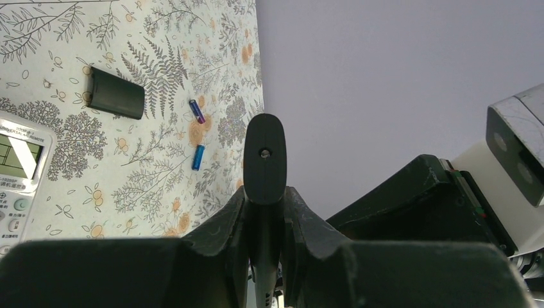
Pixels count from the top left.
(1) Guess how far the spot at (228, 215) is from the lens.
(A) 4in (B) 2in
Solution: (A)
(2) Checking: how far is the spot at (527, 145) from my camera right now?
(A) 2in (B) 4in
Solution: (B)
(3) Depth to the spot at (357, 212), please.
(A) 14in (B) 7in
Solution: (B)
(4) The spot at (436, 192): more than 11in from the lens or not?
(A) Yes (B) No
Solution: (B)
